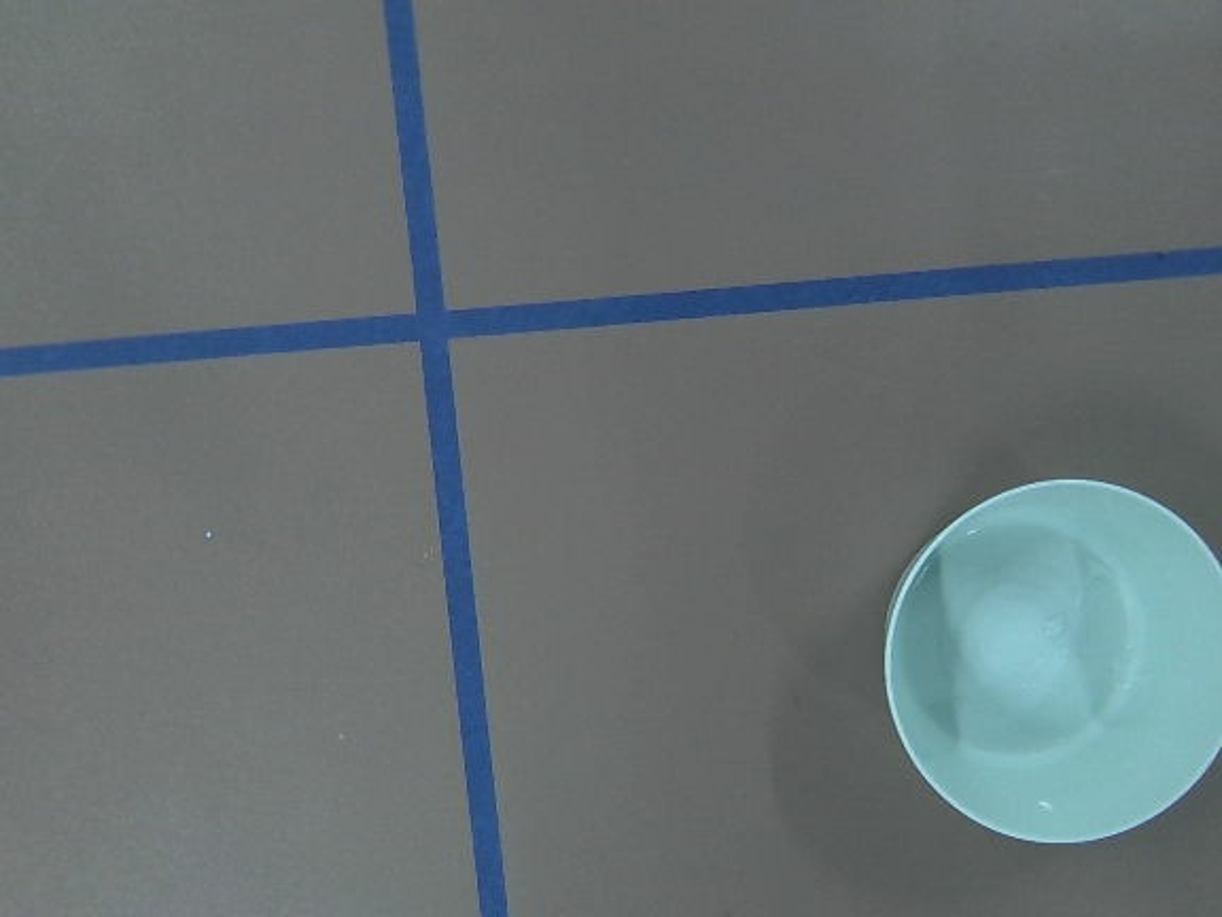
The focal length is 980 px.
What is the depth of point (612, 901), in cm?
37.1
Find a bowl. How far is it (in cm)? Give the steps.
Position in the image: (1068, 635)
Endpoints: (1065, 480), (1065, 841)
Size in pixels = 841 − 480 = 361 px
Physical size ≈ 12.9 cm
Distance = focal length × physical size ÷ size in pixels = 980 × 12.9 ÷ 361 = 35.0 cm
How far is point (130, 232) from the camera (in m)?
0.348
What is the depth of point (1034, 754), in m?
0.369
